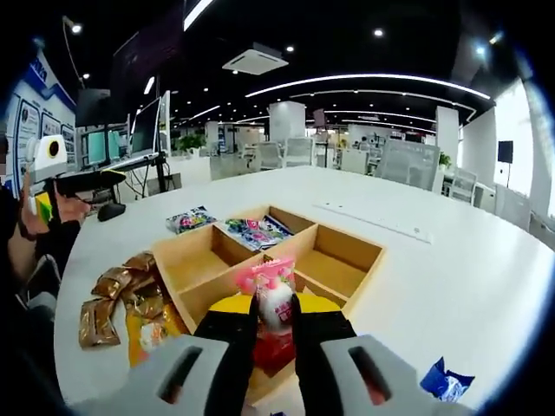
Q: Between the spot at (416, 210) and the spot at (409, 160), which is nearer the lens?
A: the spot at (416, 210)
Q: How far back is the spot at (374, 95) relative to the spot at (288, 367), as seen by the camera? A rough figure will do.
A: roughly 394 centimetres
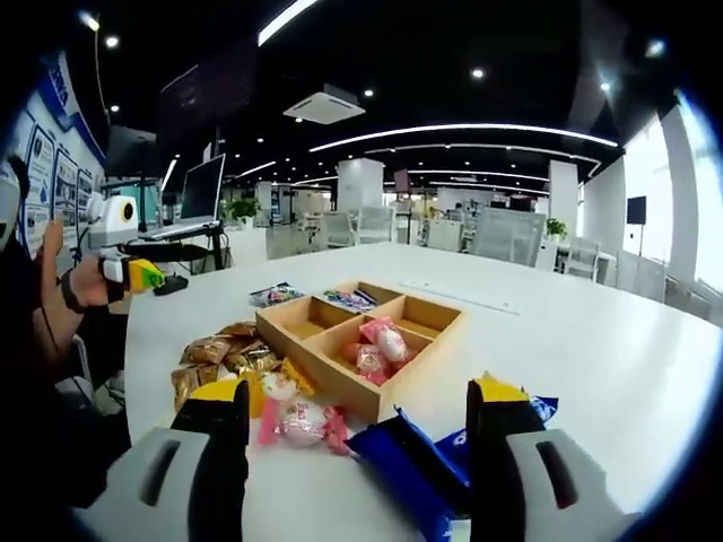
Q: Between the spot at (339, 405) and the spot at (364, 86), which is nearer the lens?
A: the spot at (339, 405)
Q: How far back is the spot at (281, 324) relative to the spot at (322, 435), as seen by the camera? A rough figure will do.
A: roughly 16 centimetres
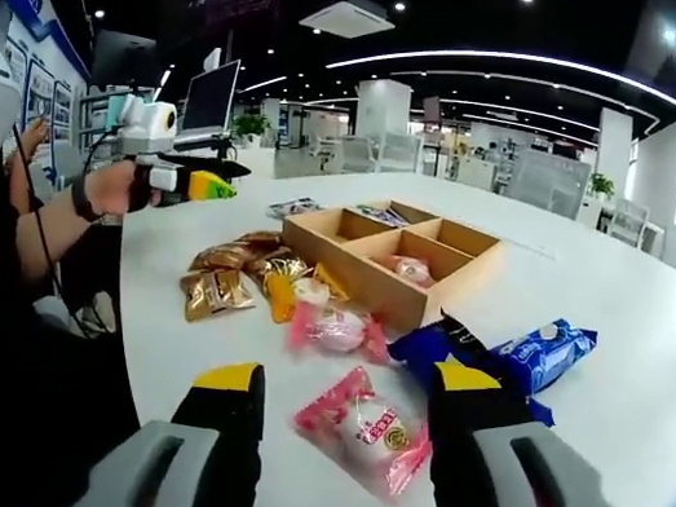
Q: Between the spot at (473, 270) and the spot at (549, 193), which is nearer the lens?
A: the spot at (473, 270)
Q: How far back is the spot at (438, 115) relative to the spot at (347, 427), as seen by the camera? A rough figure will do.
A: roughly 280 centimetres
